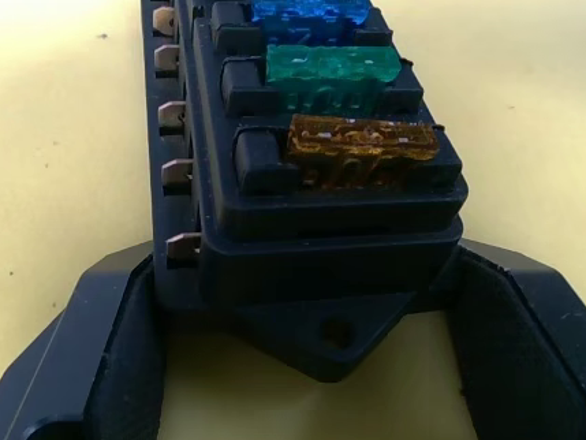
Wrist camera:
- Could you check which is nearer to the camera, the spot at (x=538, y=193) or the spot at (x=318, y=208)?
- It's the spot at (x=318, y=208).
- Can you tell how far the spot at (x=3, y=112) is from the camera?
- Somewhere near 12.1 cm.
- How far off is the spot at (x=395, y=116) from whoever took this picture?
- Close to 8.8 cm.
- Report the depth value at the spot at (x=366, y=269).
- Roughly 7.8 cm from the viewpoint.
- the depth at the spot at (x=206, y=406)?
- That's 8.6 cm.
